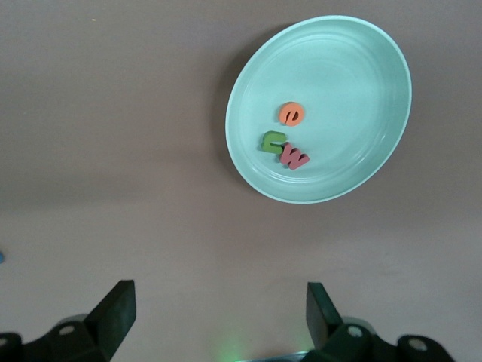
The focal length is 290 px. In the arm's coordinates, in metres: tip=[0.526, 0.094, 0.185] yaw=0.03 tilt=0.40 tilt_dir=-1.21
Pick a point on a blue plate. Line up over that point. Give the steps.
Blue plate: pixel (337, 65)
Going straight down, the gripper lands at: (207, 156)
Error right in the image ≈ 0.137 m
Error up in the image ≈ 0.093 m
Image right, in the arm's axes = (cos(yaw), sin(yaw)) = (cos(0.03), sin(0.03)) = (1.000, 0.030)
Image up, in the arm's axes = (-sin(yaw), cos(yaw)) = (-0.030, 1.000)
Move = error right × image right + error up × image up = 0.137 × (1.000, 0.030) + 0.093 × (-0.030, 1.000) = (0.134, 0.097) m
Target = tip + move = (0.526, 0.094) + (0.134, 0.097) = (0.660, 0.191) m
Length of the move = √(0.134² + 0.097²) = 0.165 m
Lined up to begin with (within 0.02 m)? 0.165 ≥ 0.02, so no
